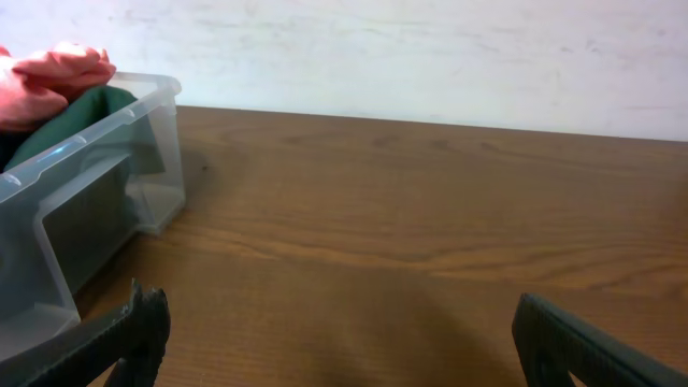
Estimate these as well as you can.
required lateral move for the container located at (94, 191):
left
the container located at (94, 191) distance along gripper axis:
17.7 centimeters
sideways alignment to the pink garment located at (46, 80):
left: 24.1 centimeters
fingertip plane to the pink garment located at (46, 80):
22.0 centimeters
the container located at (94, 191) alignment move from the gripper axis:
left: 19.7 centimeters / down: 4.3 centimeters
